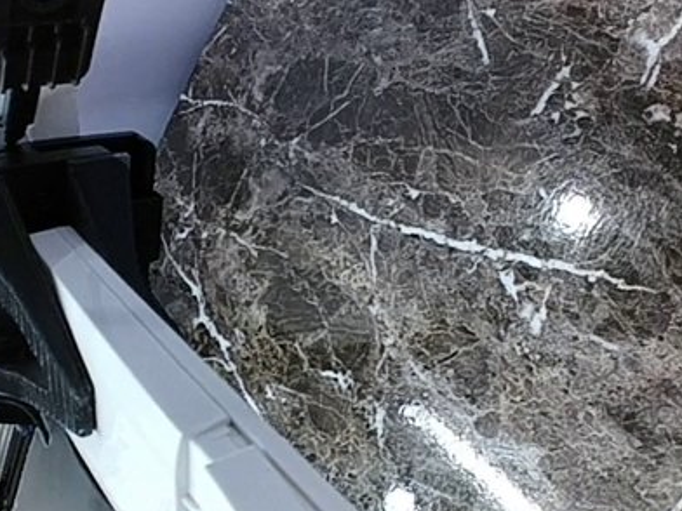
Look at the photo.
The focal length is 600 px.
the depth at the spot at (47, 101)? Tell me briefly.

17.0 centimetres or so.

the depth at the spot at (25, 89)? Tell me briefly.

14.5 centimetres or so.

the depth at the spot at (218, 338)? Tell me briefly.

50.5 centimetres or so.

the depth at the spot at (280, 30)? Tell me briefly.

54.0 centimetres or so.

the depth at the spot at (484, 360)? Tell me briefly.

33.7 centimetres or so.

the depth at the spot at (247, 452)? Tell me briefly.

8.8 centimetres or so.

distance from camera to the spot at (301, 419)? Tell me briefly.

It's roughly 42.0 centimetres from the lens.

